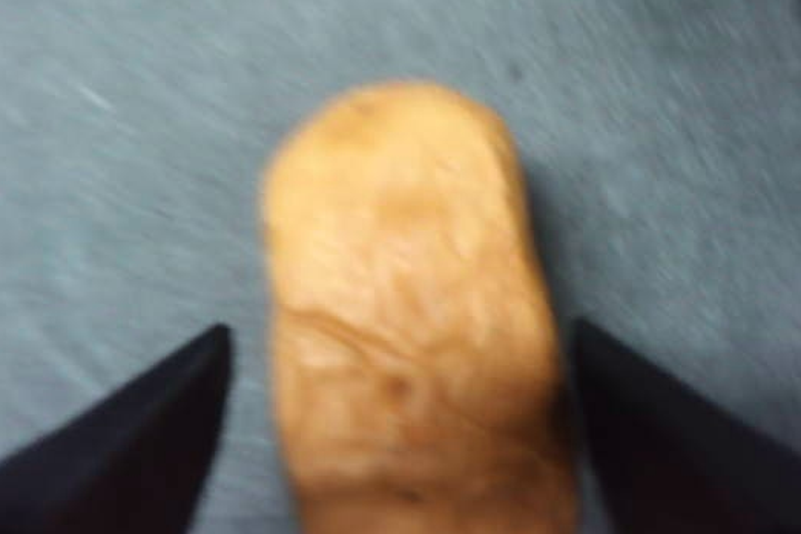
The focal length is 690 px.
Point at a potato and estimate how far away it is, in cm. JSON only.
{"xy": [416, 321], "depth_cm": 10.4}
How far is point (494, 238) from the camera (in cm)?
10.7
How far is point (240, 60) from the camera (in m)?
0.164
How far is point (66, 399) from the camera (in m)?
0.145
